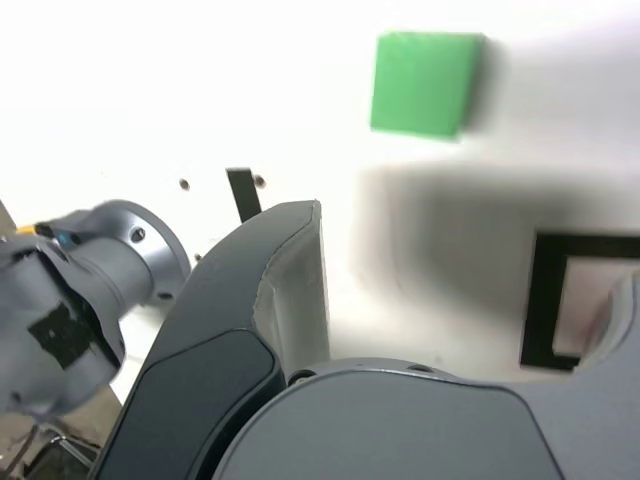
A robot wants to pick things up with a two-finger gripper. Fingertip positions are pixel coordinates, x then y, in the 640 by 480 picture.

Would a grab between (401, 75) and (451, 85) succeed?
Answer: No

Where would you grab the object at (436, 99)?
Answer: [[363, 71], [493, 81]]

